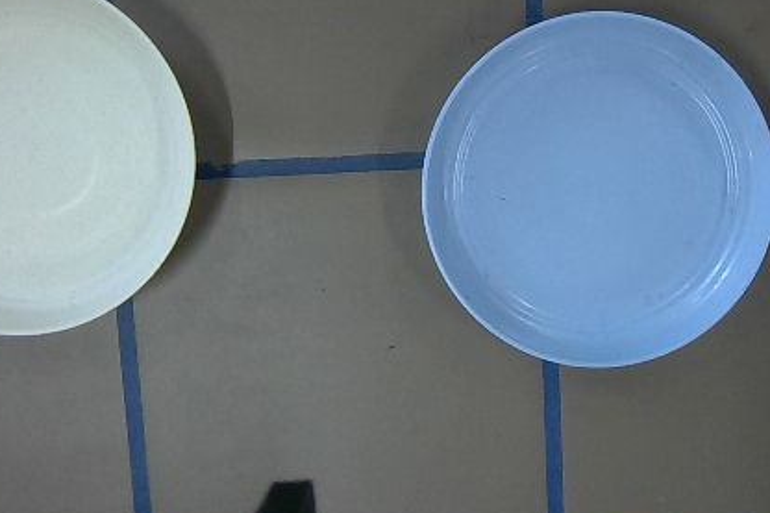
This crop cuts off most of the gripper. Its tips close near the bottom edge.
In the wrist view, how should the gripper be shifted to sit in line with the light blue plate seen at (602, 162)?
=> To face the light blue plate head-on, the hand should translate 4.1 centimeters to the right and 3.3 centimeters up.
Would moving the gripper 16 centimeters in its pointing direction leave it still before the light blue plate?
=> Yes.
